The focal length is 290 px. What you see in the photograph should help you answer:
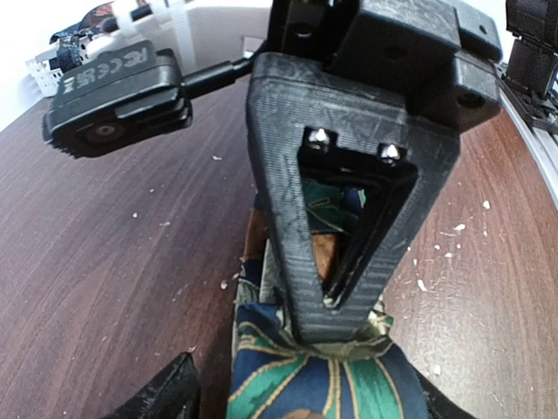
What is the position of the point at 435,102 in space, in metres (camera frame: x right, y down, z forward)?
(0.039, -0.030, 0.066)

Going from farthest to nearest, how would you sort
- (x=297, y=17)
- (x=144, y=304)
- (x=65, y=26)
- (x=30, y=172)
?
1. (x=65, y=26)
2. (x=30, y=172)
3. (x=144, y=304)
4. (x=297, y=17)

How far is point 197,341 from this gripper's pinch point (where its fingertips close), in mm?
43

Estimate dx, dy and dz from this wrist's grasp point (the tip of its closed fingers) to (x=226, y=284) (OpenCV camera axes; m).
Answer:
(-0.029, -0.023, 0.037)

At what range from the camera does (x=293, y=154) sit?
0.073 metres

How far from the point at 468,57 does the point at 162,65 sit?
8.6 cm

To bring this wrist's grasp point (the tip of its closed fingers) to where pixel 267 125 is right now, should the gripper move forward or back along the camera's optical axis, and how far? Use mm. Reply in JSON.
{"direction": "back", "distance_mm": 22}

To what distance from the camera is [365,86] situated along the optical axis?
0.073 metres

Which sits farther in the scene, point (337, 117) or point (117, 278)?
point (117, 278)

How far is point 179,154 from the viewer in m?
0.201

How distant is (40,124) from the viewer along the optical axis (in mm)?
292

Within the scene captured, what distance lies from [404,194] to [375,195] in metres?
0.015

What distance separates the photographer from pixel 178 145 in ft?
0.687

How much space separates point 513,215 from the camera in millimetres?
147

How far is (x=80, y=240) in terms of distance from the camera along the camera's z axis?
0.496ft

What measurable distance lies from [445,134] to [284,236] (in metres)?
0.057

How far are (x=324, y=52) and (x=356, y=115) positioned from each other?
0.020 m

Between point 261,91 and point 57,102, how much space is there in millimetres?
68

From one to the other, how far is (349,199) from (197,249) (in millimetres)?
79

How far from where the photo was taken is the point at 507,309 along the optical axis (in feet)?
0.356

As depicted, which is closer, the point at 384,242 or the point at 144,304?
the point at 384,242

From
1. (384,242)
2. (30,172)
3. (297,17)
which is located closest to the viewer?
(297,17)

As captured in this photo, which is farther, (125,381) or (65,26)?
(65,26)

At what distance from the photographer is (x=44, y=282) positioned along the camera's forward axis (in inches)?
5.17

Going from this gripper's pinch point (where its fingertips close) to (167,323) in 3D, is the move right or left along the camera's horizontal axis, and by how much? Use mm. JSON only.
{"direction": "left", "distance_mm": 54}

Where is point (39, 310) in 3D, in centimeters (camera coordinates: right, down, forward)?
(-13.8, 5.1, 11.9)

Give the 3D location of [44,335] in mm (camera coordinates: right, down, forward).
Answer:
(-127, 61, 109)
